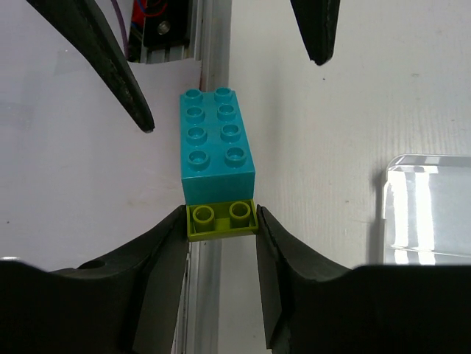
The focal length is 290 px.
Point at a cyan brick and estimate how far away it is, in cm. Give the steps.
Location: (218, 169)
Opposite edges: (181, 148), (247, 142)
Size in pixels = √((247 - 181)² + (148 - 142)²) = 66 px
Actual size ≈ 3.1 cm
Distance from the camera = focal length · actual size / size in pixels = 290 · 3.1 / 66 = 13.6 cm
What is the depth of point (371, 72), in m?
0.300
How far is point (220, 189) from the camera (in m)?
0.130
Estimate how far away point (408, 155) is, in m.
0.272
